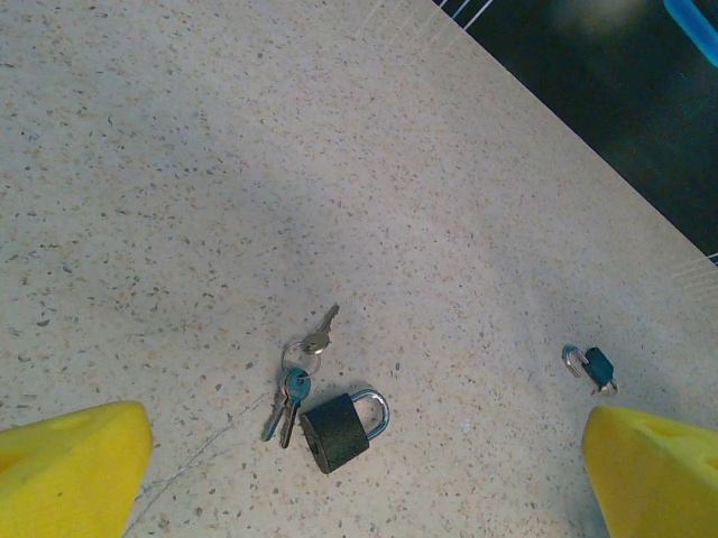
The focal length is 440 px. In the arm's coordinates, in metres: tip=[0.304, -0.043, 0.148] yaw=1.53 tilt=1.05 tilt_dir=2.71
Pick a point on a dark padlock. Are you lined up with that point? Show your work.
Dark padlock: at (333, 433)
Where the gripper would land, going straight down: (196, 455)
Error right in the image ≈ 0.064 m
Error up in the image ≈ 0.013 m
Image right, in the arm's axes = (cos(yaw), sin(yaw)) = (cos(1.53), sin(1.53)) = (0.041, 0.999)
Image up, in the arm's axes = (-sin(yaw), cos(yaw)) = (-0.999, 0.041)
Move = error right × image right + error up × image up = 0.064 × (0.041, 0.999) + 0.013 × (-0.999, 0.041) = (-0.010, 0.064) m
New position = tip + move = (0.304, -0.043) + (-0.010, 0.064) = (0.294, 0.021) m
Distance to move = √((-0.010)² + 0.064²) = 0.065 m
Lined up (within 0.02 m)? 0.065 ≥ 0.02, so no
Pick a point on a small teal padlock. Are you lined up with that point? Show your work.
Small teal padlock: at (595, 367)
Where the gripper would land, going straight down: (196, 455)
Error right in the image ≈ 0.320 m
Error up in the image ≈ 0.080 m
Image right, in the arm's axes = (cos(yaw), sin(yaw)) = (cos(1.53), sin(1.53)) = (0.041, 0.999)
Image up, in the arm's axes = (-sin(yaw), cos(yaw)) = (-0.999, 0.041)
Move = error right × image right + error up × image up = 0.320 × (0.041, 0.999) + 0.080 × (-0.999, 0.041) = (-0.067, 0.323) m
New position = tip + move = (0.304, -0.043) + (-0.067, 0.323) = (0.237, 0.280) m
Distance to move = √((-0.067)² + 0.323²) = 0.330 m
Lined up (within 0.02 m)? 0.330 ≥ 0.02, so no
